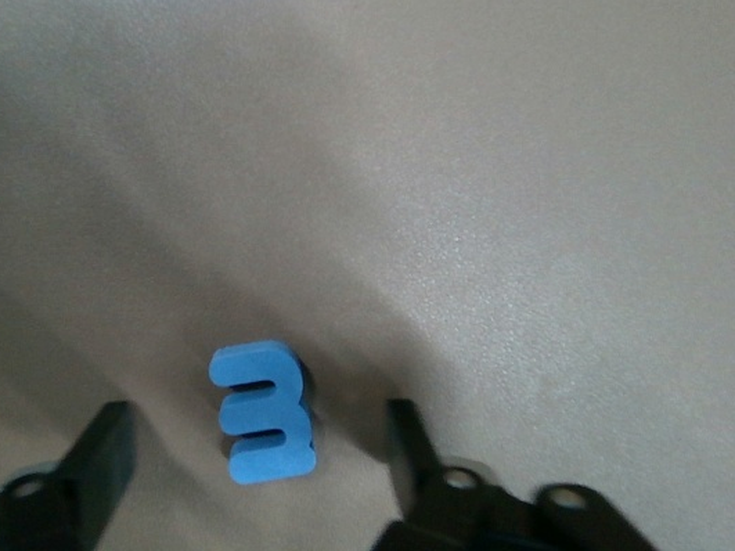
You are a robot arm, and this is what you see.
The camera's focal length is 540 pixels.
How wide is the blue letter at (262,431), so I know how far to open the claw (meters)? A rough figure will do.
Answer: approx. 0.02 m
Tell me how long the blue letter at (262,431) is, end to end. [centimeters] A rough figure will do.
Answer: approx. 4 cm
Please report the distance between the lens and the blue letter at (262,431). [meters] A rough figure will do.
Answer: approx. 0.15 m
